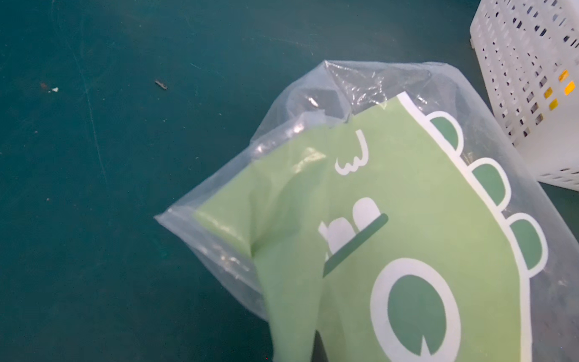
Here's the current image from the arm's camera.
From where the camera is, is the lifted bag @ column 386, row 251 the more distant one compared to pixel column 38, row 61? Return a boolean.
false
